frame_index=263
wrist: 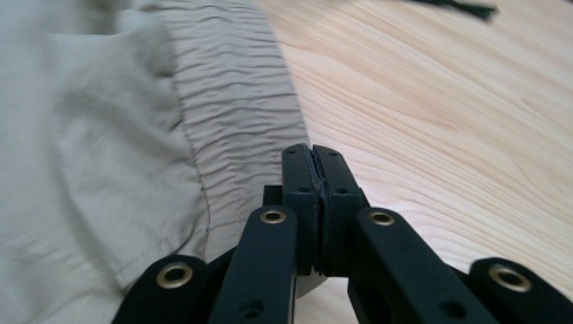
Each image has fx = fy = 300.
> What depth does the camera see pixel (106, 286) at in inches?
That's 4.8 inches.
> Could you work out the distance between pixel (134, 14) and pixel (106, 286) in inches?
About 6.7 inches.
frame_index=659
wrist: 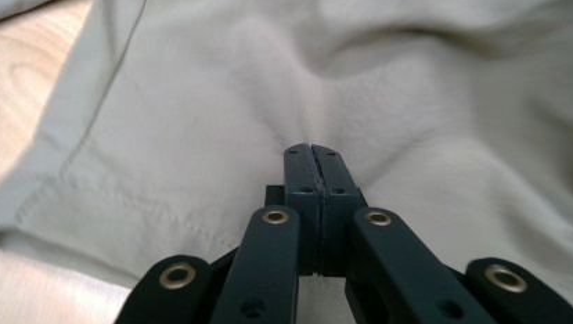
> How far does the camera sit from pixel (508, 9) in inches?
The depth is 6.2 inches.
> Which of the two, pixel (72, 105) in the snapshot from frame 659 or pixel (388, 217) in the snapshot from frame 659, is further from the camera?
Farther: pixel (72, 105) in the snapshot from frame 659
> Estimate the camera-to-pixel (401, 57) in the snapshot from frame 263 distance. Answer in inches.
Close to 9.0 inches.
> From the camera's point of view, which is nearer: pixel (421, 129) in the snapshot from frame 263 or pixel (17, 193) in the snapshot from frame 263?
Pixel (17, 193) in the snapshot from frame 263 is nearer.
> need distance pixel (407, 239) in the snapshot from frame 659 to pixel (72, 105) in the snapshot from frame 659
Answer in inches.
Roughly 5.2 inches.
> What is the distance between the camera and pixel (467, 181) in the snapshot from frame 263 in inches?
Roughly 7.4 inches from the viewpoint.
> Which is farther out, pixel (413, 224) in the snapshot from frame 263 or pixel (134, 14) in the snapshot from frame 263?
It would be pixel (134, 14) in the snapshot from frame 263.
